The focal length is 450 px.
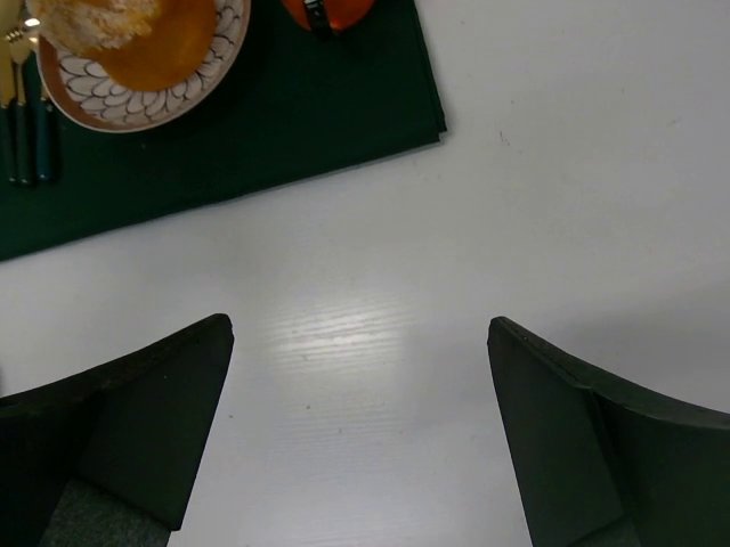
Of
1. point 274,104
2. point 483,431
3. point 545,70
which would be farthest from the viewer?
point 274,104

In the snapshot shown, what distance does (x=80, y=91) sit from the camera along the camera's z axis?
39.9 cm

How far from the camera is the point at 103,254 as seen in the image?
402 mm

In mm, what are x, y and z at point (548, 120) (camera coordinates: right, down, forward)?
(134, -116, 344)

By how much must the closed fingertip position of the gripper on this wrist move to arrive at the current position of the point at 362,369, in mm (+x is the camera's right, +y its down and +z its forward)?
(-4, 57, 195)

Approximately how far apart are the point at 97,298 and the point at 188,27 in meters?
0.246

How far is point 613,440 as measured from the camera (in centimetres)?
6.7

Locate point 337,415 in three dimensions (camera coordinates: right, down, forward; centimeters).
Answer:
(-2.9, 11.1, 34.3)

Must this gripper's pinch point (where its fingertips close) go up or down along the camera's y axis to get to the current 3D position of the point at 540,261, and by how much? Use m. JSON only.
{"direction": "up", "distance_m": 0.026}

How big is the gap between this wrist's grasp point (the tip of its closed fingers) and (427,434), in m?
0.211

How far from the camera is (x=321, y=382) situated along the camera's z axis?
13.72 inches

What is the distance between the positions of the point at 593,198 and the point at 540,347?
0.259 m

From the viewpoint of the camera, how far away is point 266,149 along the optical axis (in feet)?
1.229

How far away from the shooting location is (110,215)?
0.396m

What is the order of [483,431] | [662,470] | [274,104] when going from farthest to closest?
[274,104], [483,431], [662,470]

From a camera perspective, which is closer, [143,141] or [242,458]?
[242,458]

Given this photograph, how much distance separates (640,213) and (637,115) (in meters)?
0.076

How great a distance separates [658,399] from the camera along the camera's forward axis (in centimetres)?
7.9

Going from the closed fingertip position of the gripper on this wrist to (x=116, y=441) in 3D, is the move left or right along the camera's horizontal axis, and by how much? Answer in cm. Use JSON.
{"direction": "left", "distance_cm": 4.6}

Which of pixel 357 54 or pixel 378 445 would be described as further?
pixel 357 54

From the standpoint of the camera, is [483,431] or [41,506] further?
[483,431]

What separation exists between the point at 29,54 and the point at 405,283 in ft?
1.436

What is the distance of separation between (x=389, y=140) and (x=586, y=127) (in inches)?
5.93

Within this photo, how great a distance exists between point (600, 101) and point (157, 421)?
1.190 feet

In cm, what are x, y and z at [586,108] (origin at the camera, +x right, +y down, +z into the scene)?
(16.2, -12.4, 34.0)

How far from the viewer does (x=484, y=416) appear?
0.322 metres

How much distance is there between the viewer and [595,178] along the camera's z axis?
331mm
